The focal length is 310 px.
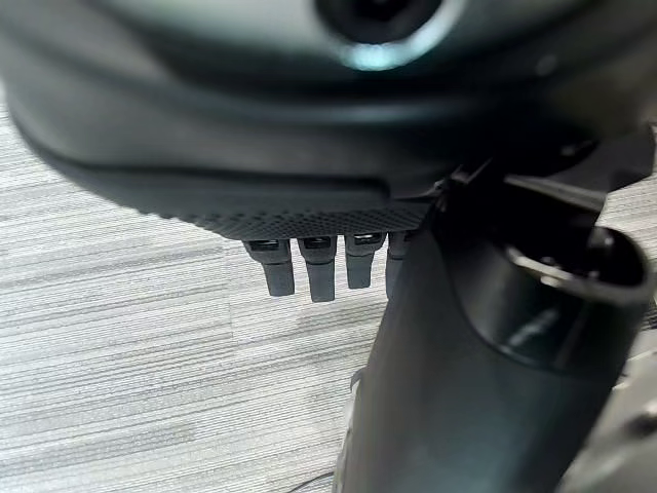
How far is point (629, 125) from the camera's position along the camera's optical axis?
0.058 m

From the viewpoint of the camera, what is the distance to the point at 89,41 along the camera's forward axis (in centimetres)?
4.2

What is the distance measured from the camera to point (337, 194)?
0.210 feet

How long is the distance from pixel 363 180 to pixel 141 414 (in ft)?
1.752

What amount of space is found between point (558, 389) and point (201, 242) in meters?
0.512

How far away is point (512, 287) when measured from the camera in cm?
5.3

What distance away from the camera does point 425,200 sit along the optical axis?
0.226ft

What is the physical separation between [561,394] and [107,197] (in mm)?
91

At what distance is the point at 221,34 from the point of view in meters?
0.042

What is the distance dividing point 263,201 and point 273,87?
0.024 metres

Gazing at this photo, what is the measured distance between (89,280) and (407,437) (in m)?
0.546

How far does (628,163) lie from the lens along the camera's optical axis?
63 millimetres

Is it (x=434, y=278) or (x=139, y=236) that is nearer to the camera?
(x=434, y=278)

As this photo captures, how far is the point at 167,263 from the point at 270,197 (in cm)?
48.3

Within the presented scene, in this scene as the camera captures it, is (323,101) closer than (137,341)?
Yes

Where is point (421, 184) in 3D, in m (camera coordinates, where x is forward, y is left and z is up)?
(0.064, -0.016, 0.015)

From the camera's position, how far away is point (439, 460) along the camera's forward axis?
0.219 feet

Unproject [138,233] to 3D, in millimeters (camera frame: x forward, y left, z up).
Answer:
(477, 313, 40)

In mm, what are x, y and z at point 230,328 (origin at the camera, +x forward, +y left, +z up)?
(472, 170, -104)

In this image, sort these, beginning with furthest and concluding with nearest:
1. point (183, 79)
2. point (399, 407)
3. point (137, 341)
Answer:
point (137, 341)
point (399, 407)
point (183, 79)

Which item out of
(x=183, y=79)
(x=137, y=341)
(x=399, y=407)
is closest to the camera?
(x=183, y=79)

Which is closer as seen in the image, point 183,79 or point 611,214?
point 183,79

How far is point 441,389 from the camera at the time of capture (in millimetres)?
64
